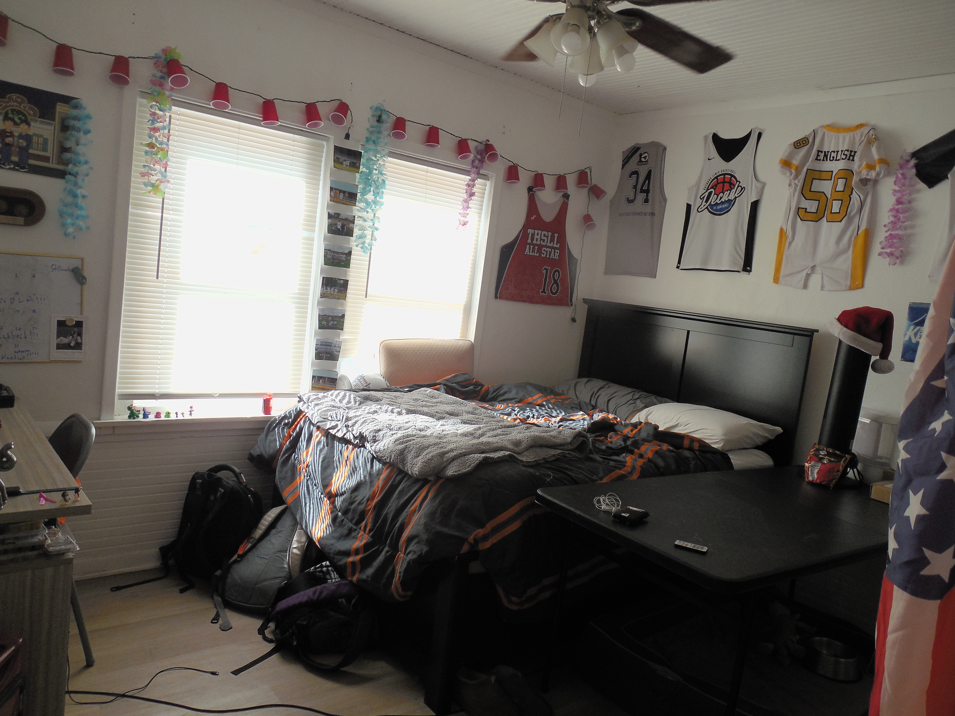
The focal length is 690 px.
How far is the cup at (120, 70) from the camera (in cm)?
263.5
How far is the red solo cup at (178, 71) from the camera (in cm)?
287.9
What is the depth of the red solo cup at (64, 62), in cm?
249.8
